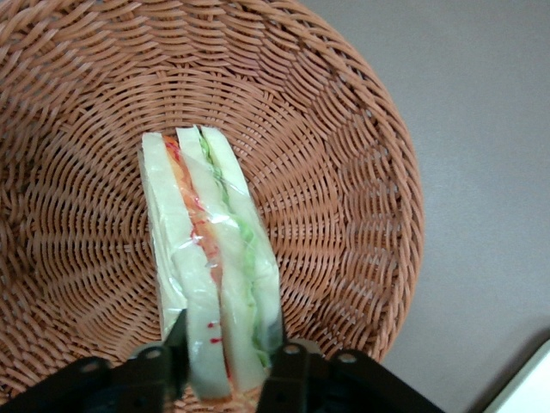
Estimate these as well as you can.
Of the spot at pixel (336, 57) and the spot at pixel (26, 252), the spot at pixel (26, 252) is lower.
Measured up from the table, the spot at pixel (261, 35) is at 1.6 in.
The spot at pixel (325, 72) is 1.8 in above the table.
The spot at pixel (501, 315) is 0.0 in above the table.
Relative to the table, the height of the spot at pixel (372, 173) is 1.5 in.
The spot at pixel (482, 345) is 0.0 in above the table.
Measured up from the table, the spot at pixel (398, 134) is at 2.0 in.
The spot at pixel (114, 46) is 1.1 in above the table.
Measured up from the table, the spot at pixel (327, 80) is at 1.7 in.
